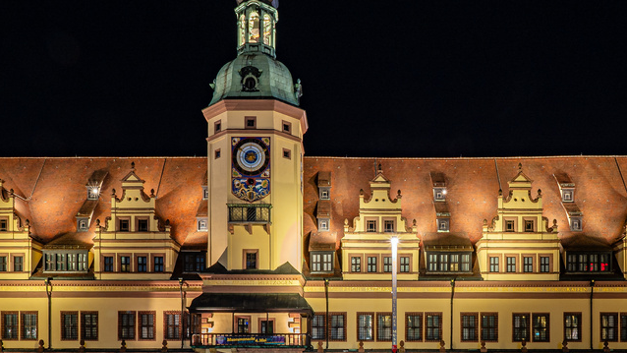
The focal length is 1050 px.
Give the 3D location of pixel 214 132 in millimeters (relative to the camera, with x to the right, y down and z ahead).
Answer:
(-6179, -2781, 66087)

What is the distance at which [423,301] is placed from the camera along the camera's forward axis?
214 ft

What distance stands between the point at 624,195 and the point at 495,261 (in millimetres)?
10604

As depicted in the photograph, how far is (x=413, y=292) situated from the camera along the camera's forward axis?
65418 mm

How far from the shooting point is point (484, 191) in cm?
6930

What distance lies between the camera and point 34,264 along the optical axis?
67.6 m

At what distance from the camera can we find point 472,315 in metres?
65.1

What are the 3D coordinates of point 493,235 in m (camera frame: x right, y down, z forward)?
(11.31, 3.71, 65.25)

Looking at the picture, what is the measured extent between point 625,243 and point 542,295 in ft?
20.1

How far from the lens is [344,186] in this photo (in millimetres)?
70307

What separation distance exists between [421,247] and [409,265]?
170 centimetres

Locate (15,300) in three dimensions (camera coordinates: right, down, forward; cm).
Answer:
(-1857, 771, 6686)

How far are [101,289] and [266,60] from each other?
17.6 metres

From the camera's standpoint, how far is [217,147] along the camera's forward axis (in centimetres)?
6541

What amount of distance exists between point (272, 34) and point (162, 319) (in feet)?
63.5

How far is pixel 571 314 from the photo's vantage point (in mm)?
64902

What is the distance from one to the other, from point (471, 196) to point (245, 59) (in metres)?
17.4

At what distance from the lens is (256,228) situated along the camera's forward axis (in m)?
64.4
